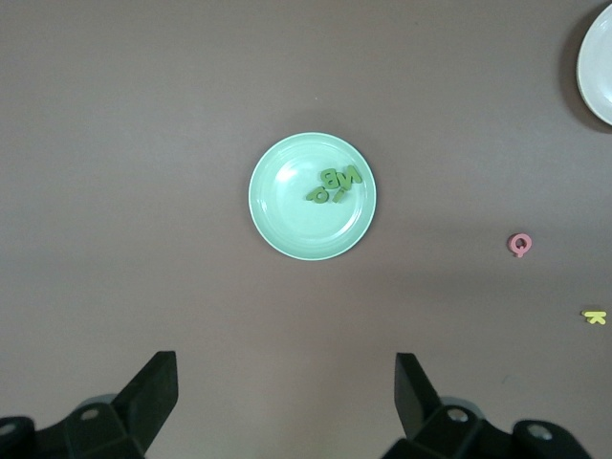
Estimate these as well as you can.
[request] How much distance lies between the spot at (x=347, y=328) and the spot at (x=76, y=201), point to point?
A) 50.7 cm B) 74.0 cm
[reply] A
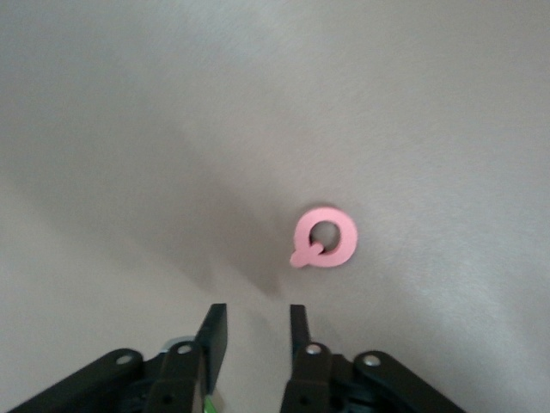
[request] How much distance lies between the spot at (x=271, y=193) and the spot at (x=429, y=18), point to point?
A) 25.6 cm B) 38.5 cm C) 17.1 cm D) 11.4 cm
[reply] D
